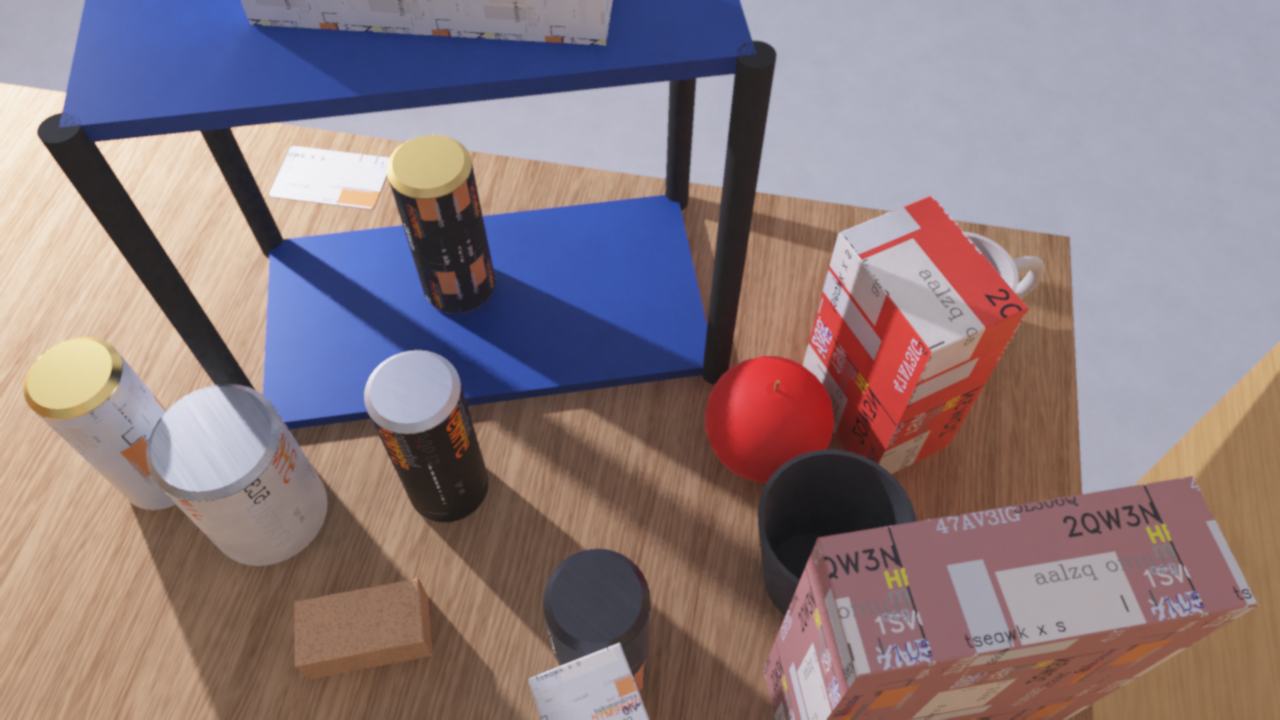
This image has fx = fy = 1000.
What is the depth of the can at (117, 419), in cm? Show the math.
True size: about 5.3 cm
Edges: (83, 456), (147, 388)
Size in the image = sqrt((147 - 83)^2 + (456 - 388)^2) = 93 px
Depth = focal length * true size / size in the image = 1000 * 5.3 / 93 = 57.0 cm
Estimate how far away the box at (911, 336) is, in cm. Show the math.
True size: about 11.1 cm
Edges: (824, 285), (986, 380)
Size in the image = sqrt((986 - 824)^2 + (380 - 285)^2) = 188 px
Depth = focal length * true size / size in the image = 1000 * 11.1 / 188 = 59.0 cm
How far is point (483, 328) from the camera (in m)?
0.720
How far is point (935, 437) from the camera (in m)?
0.652
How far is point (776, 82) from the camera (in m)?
2.089
